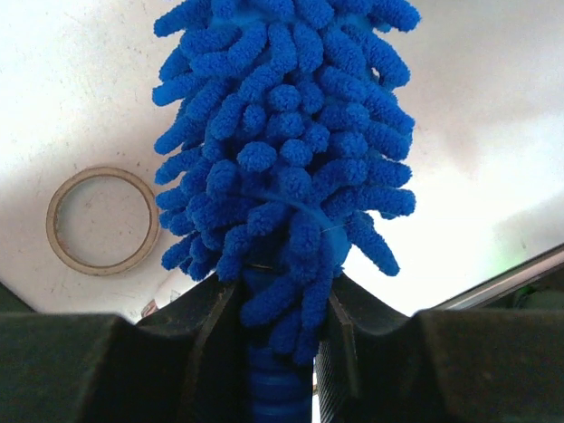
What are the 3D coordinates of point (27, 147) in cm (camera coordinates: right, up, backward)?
(-22.2, 5.6, -30.8)

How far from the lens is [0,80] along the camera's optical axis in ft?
1.02

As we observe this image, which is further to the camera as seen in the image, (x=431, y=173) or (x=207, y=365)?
(x=431, y=173)

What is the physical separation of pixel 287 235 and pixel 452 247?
0.27m

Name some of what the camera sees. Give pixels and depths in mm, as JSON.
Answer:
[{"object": "handle", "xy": [274, 393], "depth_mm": 103}]

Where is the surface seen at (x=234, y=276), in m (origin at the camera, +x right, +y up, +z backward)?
(-0.014, -0.019, -0.106)

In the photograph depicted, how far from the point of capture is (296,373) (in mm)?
104

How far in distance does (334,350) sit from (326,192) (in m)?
0.04

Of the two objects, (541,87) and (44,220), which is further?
(541,87)

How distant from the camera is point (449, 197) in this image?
328mm

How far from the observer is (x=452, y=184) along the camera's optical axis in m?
0.33

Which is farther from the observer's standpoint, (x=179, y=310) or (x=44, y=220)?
(x=44, y=220)

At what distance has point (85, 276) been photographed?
0.984 feet

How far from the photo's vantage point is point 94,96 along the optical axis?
316mm

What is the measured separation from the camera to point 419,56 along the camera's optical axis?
1.113 feet

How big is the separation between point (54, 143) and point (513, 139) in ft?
1.39

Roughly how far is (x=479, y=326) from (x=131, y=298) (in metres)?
0.31

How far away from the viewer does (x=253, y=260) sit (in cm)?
10.7
